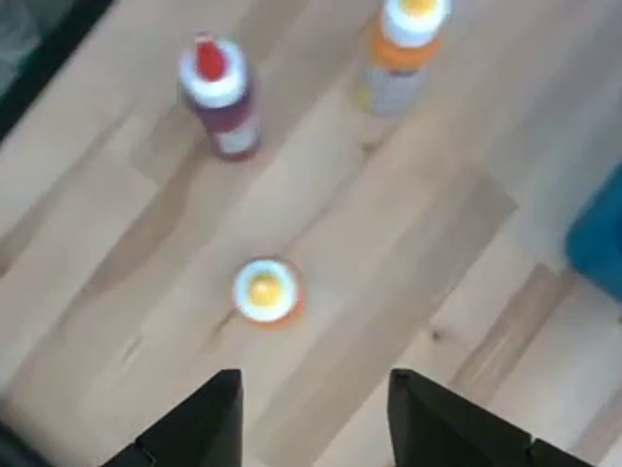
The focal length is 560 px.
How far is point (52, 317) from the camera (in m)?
0.34
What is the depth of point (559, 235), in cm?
33.0
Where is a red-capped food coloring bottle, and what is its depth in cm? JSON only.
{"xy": [214, 70], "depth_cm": 24.0}
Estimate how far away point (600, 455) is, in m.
0.33
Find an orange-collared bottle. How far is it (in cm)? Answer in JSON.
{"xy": [404, 40], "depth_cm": 25.0}
